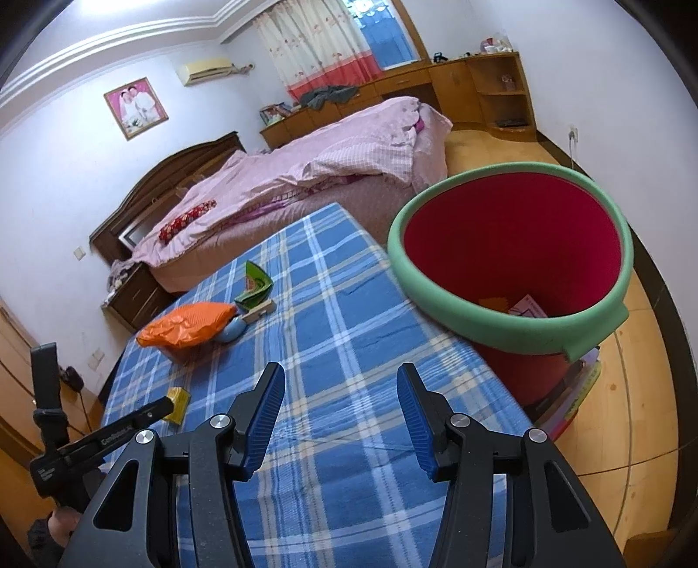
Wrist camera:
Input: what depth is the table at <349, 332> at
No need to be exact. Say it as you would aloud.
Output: Twenty-two centimetres
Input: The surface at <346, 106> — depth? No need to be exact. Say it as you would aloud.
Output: Two hundred fifty centimetres
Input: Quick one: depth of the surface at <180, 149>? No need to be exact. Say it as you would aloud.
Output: Two hundred five centimetres
